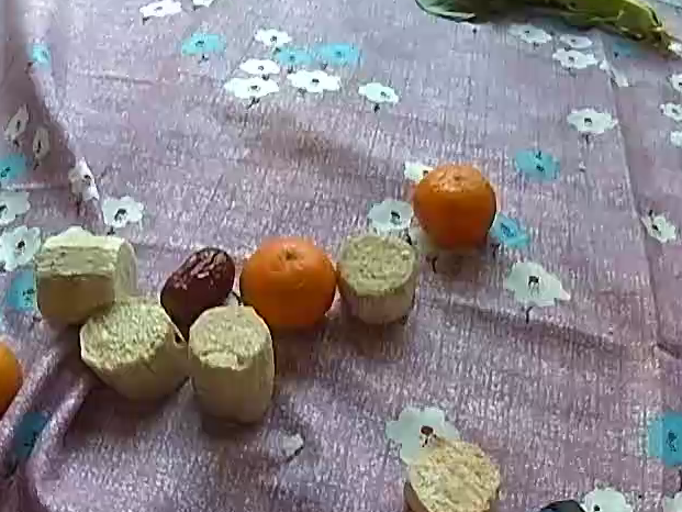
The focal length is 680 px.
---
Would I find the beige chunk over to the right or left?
left
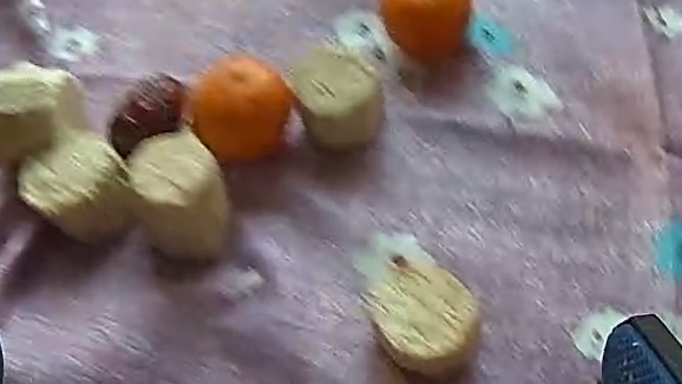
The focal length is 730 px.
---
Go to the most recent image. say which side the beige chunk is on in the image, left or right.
left
